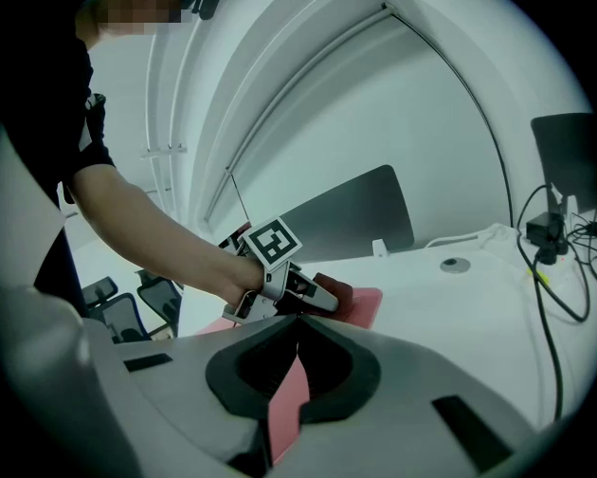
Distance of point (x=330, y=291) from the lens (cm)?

about 23.8 centimetres

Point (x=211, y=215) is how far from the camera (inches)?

about 86.0 inches

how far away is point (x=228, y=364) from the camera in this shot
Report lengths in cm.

about 4.1 centimetres

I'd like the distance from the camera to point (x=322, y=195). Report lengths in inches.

about 18.5 inches

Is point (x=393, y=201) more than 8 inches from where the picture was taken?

yes

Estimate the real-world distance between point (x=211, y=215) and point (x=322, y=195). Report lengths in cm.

about 231.6 centimetres

